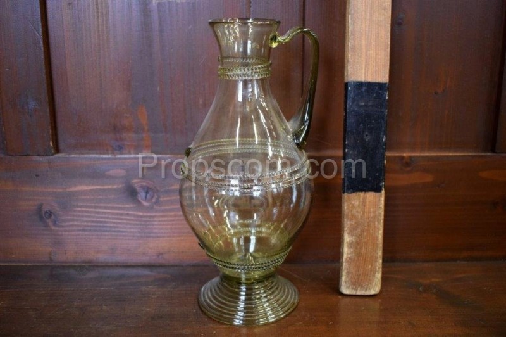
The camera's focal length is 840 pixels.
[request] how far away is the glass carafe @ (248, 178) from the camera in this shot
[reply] About 72.1 cm.
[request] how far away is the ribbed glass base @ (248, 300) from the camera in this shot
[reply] About 75.1 cm.
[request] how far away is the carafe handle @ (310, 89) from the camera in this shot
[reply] About 76.3 cm.
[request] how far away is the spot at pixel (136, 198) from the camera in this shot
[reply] About 83.4 cm.
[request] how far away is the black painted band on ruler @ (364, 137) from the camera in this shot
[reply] About 75.9 cm.
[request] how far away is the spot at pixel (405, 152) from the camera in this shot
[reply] About 83.2 cm.
